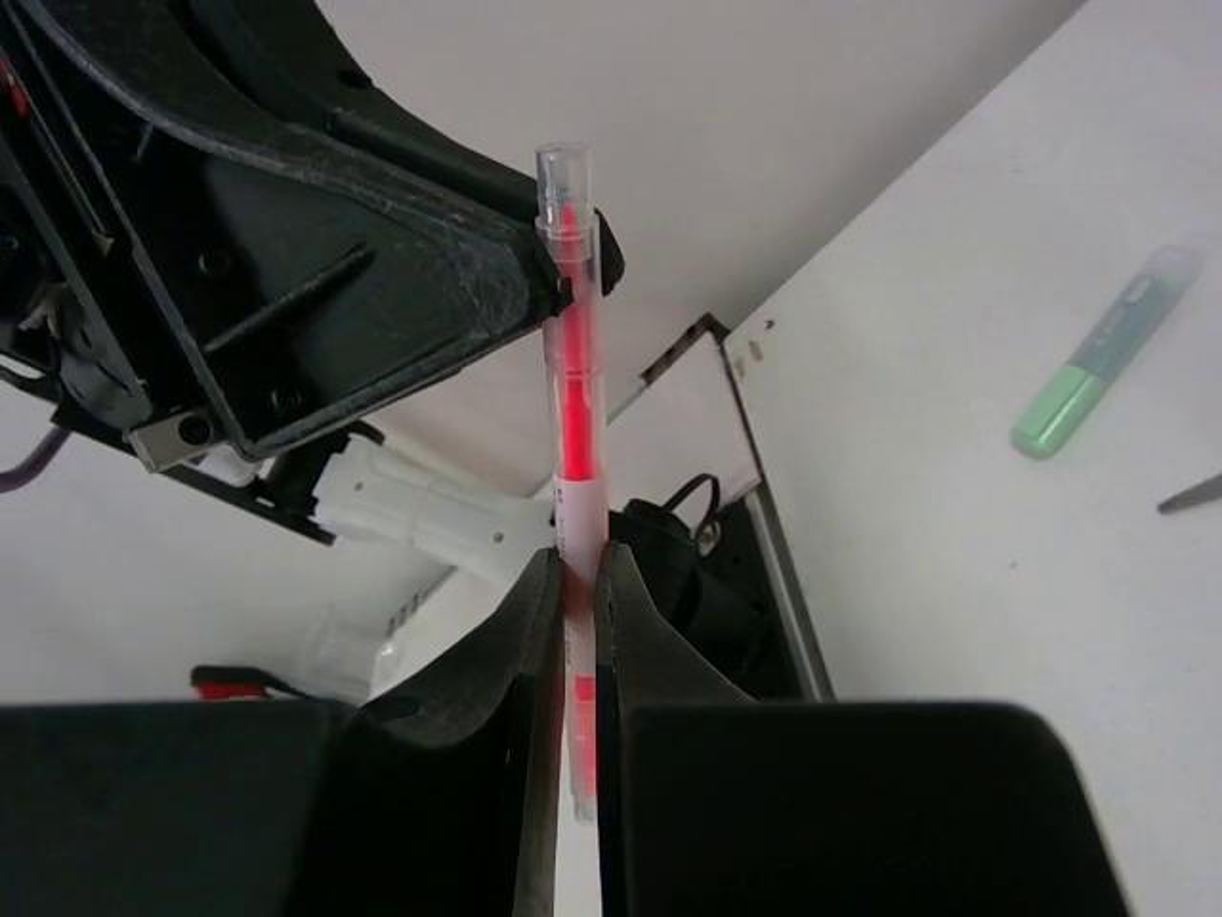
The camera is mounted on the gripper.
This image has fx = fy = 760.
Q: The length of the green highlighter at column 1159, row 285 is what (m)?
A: 0.120m.
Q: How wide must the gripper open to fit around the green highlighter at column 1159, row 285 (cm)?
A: 2.2cm.
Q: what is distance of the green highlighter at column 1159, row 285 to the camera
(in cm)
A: 35.5cm.
